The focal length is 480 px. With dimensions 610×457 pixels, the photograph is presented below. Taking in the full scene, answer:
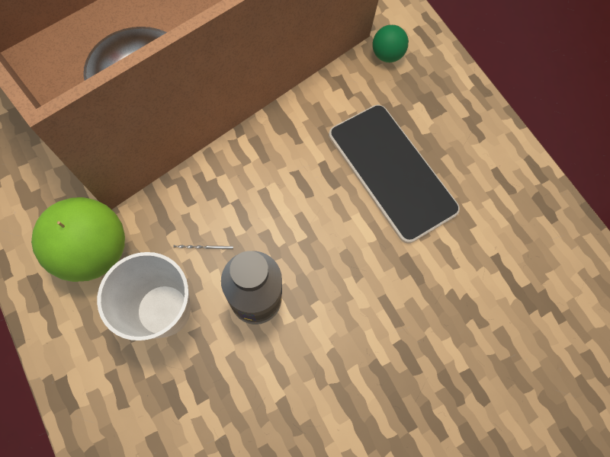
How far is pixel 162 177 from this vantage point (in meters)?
0.528

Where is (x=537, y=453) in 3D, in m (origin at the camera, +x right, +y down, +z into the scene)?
(0.220, 0.213, 0.453)

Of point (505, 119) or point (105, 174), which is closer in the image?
point (105, 174)

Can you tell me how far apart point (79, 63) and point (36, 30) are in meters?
0.071

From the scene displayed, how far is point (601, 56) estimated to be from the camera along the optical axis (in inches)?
71.19

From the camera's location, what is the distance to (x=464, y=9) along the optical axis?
1852mm

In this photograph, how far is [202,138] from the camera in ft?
1.721

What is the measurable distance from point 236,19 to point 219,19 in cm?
1.9

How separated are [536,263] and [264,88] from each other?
0.352 metres

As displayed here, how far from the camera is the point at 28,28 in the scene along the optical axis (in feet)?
1.863

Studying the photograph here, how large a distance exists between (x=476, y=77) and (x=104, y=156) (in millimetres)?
441

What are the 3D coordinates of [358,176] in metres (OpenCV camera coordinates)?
(0.060, -0.058, 0.532)

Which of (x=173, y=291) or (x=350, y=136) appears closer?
(x=173, y=291)

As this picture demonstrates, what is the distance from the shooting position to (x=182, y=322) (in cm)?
44.2

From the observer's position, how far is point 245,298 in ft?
1.287

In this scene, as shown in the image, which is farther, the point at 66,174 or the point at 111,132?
the point at 66,174

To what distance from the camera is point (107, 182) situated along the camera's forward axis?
1.541 feet

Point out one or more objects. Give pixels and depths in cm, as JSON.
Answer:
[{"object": "ball", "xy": [390, 43], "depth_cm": 55.7}, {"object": "cup", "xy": [144, 297], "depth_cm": 47.9}, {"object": "bottle", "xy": [252, 286], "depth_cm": 37.1}]
